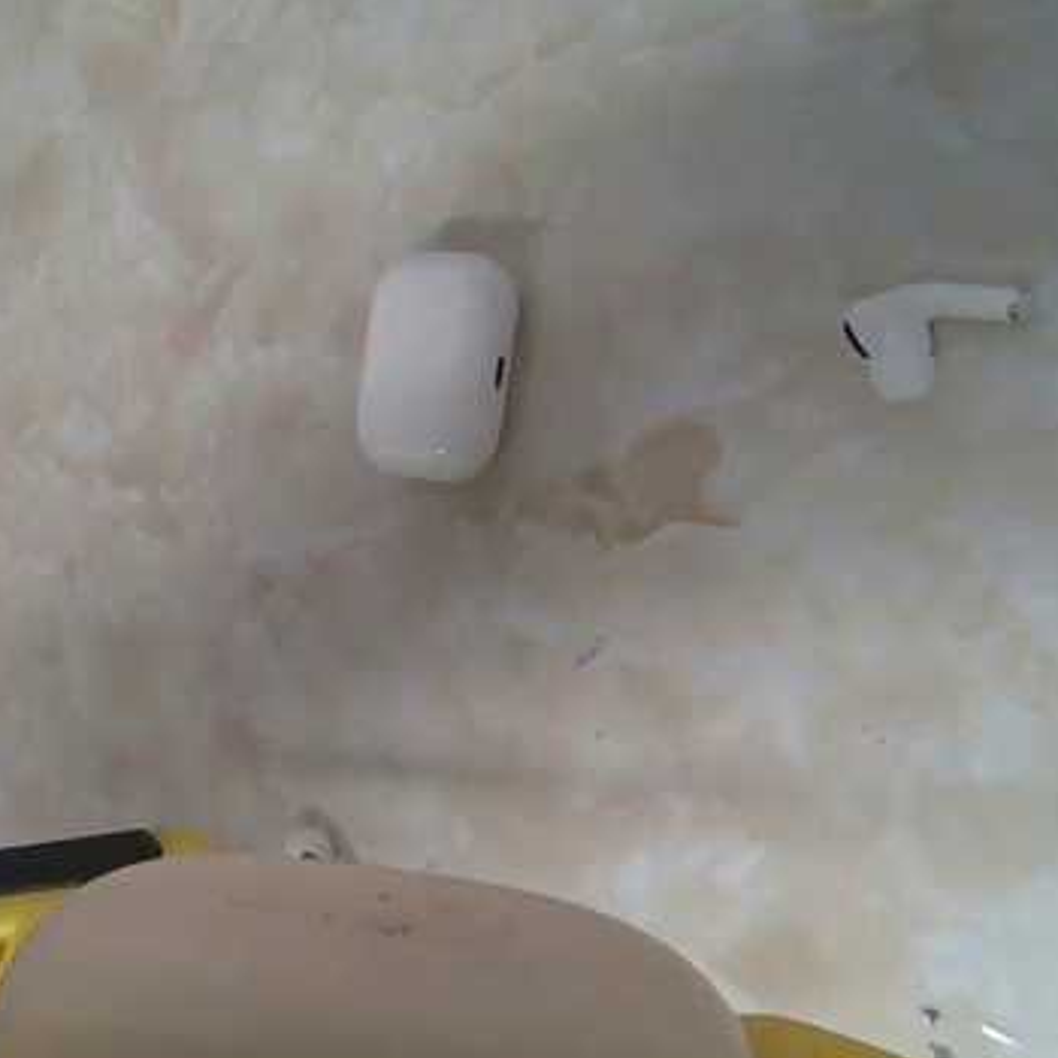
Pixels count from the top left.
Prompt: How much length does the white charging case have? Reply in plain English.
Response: close to 5.9 centimeters

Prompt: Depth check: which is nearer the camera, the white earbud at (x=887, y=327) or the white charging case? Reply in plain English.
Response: The white earbud is the nearer one.

